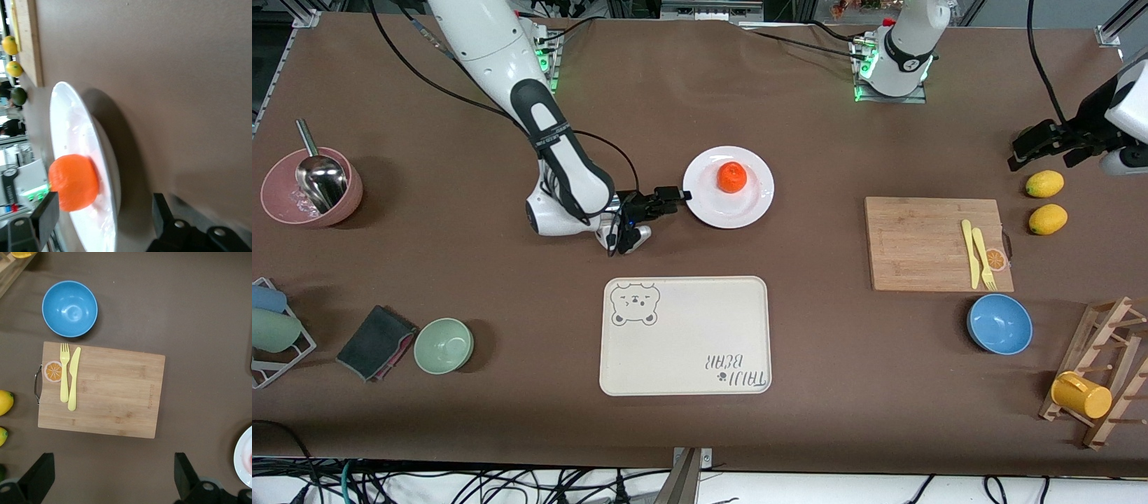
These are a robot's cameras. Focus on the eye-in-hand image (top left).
Query: will need to grip the orange at pixel (74, 181), how wide is it
No need to be exact. Say it as you would aloud.
Result: six centimetres
Query: The orange at pixel (74, 181) — depth? No need to be exact. Say it as you would aloud.
Result: twenty-four centimetres
